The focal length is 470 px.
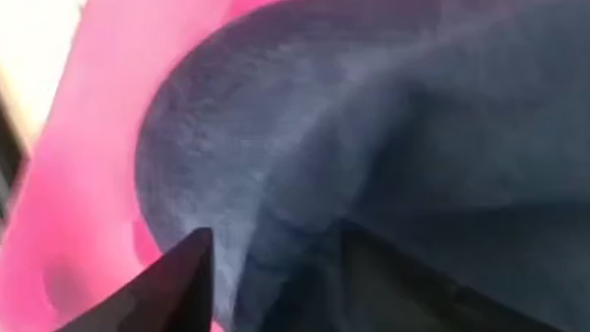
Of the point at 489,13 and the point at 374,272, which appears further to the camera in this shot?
the point at 489,13

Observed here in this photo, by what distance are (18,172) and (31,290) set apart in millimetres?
67

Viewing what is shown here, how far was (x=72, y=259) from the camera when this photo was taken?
6.87 inches

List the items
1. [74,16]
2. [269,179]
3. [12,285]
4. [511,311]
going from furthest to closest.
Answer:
[74,16]
[12,285]
[269,179]
[511,311]

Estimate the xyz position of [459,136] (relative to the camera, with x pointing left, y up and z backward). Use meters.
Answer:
(-0.039, 0.007, -0.117)

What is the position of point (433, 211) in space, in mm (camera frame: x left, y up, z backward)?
(-34, -11, -120)

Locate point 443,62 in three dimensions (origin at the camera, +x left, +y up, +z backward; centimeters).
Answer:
(-3.4, 2.4, -11.4)

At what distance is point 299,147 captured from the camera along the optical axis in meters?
0.11

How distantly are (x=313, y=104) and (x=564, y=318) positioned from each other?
0.08 metres

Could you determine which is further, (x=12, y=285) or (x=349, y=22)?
(x=12, y=285)

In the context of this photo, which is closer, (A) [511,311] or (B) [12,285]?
(A) [511,311]

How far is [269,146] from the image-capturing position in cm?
11.3

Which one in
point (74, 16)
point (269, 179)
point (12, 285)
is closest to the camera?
point (269, 179)

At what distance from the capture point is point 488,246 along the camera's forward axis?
0.12 m

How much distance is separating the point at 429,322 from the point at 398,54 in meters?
0.07

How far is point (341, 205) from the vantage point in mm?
114

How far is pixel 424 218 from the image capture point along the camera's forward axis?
0.12 meters

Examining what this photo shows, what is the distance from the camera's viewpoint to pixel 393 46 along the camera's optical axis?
114mm

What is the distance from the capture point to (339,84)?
112 millimetres

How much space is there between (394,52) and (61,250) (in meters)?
0.14

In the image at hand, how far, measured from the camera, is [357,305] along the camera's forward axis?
3.74 inches

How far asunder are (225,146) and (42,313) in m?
0.11
